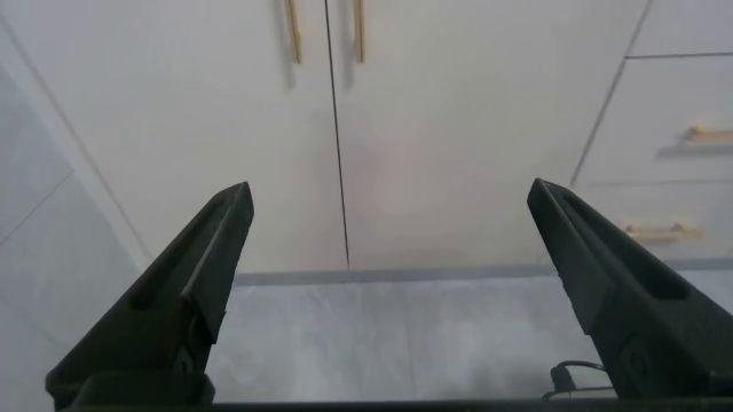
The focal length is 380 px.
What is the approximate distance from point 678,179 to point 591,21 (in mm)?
385

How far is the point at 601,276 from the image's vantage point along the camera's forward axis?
0.089m

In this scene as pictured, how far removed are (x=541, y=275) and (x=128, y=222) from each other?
3.021 feet

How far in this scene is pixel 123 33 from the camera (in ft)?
1.508

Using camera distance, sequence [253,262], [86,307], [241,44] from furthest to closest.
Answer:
[253,262], [86,307], [241,44]

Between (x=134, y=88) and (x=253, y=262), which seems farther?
(x=253, y=262)

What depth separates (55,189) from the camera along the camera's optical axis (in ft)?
1.821

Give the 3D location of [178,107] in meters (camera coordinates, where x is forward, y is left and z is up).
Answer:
(0.532, 0.270, 0.152)

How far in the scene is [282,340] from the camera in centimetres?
84.1

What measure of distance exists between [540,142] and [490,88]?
0.468ft

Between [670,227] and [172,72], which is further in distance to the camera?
[670,227]

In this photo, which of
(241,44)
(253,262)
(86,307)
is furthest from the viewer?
(253,262)

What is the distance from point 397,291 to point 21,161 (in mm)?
738

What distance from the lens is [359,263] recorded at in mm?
809

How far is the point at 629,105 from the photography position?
22.69 inches

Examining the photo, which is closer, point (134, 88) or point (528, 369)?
point (134, 88)

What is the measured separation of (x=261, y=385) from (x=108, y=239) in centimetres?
41.3

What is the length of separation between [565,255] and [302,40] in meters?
0.465

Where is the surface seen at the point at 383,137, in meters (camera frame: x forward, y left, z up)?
(0.592, -0.027, 0.118)

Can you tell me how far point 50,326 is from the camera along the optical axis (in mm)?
543

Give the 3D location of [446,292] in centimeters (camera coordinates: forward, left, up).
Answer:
(91.5, -19.6, -19.6)

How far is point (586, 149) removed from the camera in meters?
0.630

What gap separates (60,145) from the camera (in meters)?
0.555
